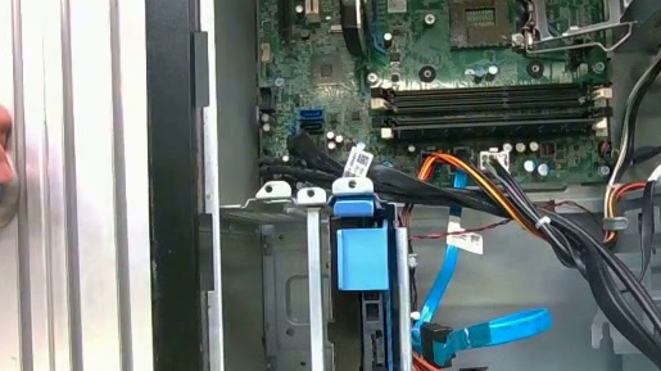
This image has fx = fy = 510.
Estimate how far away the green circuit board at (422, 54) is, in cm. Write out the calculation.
Physical size ≈ 24.0 cm
Endpoints: (259, 54), (605, 54)
Size in the image = 605 − 259 = 346 px
Depth = focal length × physical size ÷ size in the image = 510 × 24.0 ÷ 346 = 35.4 cm
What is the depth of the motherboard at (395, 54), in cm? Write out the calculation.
Physical size ≈ 24.1 cm
Endpoints: (259, 54), (606, 54)
Size in the image = 606 − 259 = 347 px
Depth = focal length × physical size ÷ size in the image = 510 × 24.1 ÷ 347 = 35.4 cm
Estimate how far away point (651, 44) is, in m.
0.346
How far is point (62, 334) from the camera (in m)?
0.387
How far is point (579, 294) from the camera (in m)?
0.365
